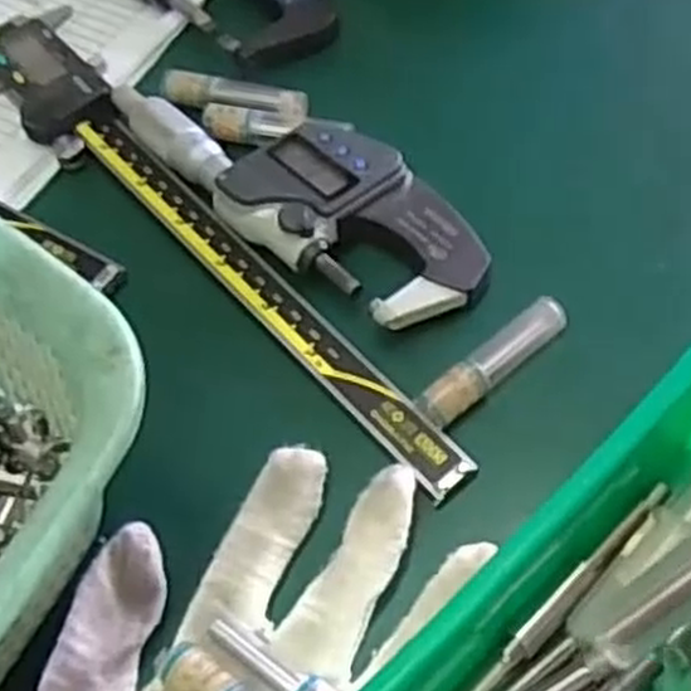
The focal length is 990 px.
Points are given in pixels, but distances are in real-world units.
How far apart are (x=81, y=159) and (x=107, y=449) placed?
18.3cm

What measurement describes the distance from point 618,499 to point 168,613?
0.436 ft

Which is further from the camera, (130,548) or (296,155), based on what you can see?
(296,155)

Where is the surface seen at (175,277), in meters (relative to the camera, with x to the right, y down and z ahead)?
(-0.059, -0.024, 0.356)

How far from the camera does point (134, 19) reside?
0.429m

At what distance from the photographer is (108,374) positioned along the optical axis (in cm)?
25.0

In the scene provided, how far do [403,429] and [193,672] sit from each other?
9.5 centimetres

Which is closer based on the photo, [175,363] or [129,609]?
[129,609]

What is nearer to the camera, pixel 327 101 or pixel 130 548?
pixel 130 548

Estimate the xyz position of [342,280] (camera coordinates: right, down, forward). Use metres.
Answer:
(-0.001, -0.022, 0.333)

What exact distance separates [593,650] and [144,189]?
229 mm

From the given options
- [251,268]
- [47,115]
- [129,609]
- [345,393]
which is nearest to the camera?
[129,609]

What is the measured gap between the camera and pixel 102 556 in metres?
0.290

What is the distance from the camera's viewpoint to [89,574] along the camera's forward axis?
0.287 m

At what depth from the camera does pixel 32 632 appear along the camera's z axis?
0.919ft

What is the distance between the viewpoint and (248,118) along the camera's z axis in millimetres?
381

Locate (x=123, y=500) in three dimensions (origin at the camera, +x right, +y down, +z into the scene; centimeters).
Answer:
(-6.8, 4.8, 31.1)

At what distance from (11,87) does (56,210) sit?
0.196 feet

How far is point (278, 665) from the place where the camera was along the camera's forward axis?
0.277 m

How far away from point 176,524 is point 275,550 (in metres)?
0.033

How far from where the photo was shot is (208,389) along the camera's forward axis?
326mm

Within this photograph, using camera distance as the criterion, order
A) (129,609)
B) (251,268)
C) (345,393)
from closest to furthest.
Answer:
(129,609)
(345,393)
(251,268)

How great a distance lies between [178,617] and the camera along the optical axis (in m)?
0.288
